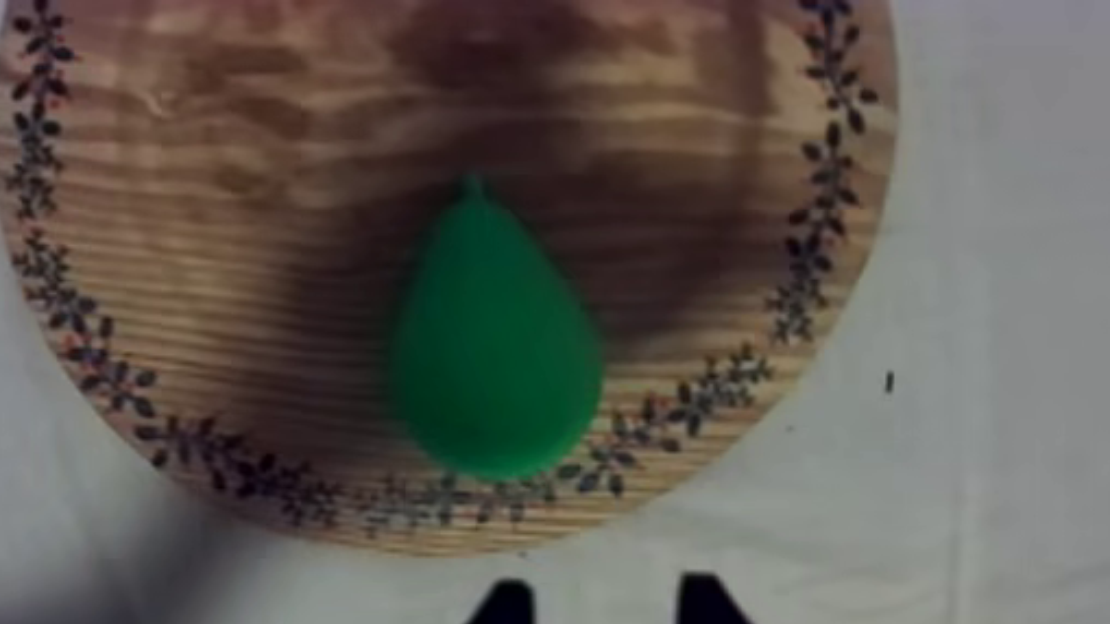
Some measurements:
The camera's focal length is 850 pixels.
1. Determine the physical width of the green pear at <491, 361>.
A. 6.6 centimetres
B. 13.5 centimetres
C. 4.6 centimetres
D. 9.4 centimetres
A
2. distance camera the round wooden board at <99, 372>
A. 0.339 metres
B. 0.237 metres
B
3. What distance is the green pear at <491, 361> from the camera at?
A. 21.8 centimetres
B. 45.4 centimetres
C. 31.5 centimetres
A
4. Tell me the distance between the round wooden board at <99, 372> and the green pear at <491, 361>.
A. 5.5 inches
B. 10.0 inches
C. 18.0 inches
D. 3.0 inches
A
